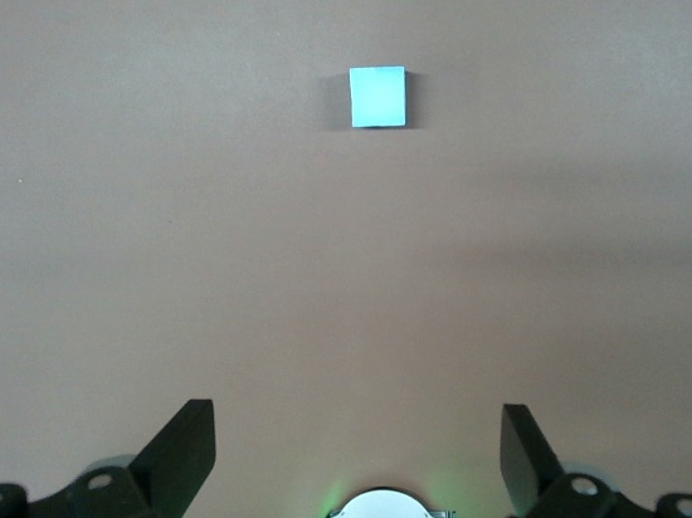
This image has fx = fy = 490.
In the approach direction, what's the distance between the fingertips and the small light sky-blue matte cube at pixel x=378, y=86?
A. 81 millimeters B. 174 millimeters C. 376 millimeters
C.
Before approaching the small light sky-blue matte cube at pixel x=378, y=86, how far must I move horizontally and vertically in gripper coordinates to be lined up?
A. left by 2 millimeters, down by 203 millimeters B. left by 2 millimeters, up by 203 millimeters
B.
